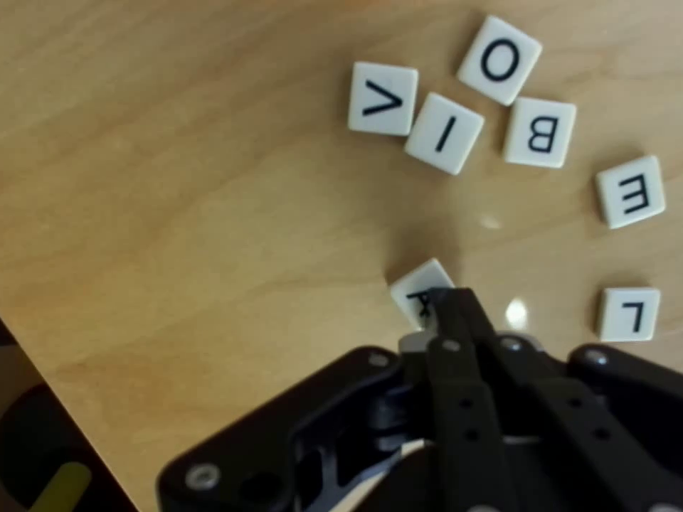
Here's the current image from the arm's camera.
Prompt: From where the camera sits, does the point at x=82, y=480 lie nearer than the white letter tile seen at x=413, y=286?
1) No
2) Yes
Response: 1

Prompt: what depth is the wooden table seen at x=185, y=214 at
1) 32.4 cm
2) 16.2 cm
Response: 2

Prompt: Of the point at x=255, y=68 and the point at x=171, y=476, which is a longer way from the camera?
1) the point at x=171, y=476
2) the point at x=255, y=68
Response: 2

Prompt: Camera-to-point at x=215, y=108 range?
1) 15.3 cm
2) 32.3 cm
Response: 1

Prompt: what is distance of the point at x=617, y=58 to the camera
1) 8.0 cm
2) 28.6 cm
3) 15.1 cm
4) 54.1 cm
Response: 3

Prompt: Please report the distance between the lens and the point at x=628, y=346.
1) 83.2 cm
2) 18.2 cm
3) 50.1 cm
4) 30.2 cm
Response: 2

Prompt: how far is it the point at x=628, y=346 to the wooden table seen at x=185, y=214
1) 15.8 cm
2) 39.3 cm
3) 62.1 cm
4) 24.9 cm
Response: 1

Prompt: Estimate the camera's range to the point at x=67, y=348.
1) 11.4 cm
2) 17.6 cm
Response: 2

